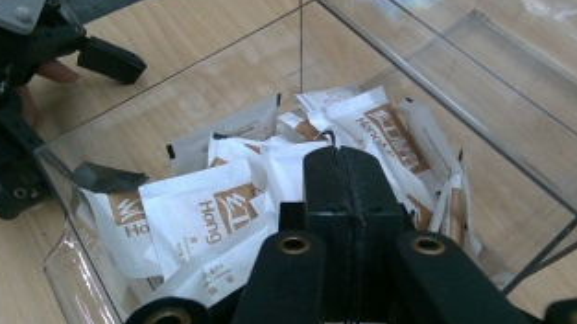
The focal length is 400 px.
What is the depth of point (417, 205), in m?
0.187
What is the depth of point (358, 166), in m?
0.109
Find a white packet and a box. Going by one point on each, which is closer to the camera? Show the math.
White packet: pixel (200, 208), depth: about 17.4 cm
Box: pixel (463, 21), depth: about 33.4 cm
Depths: 17.4 < 33.4
Answer: white packet
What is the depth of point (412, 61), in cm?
18.3
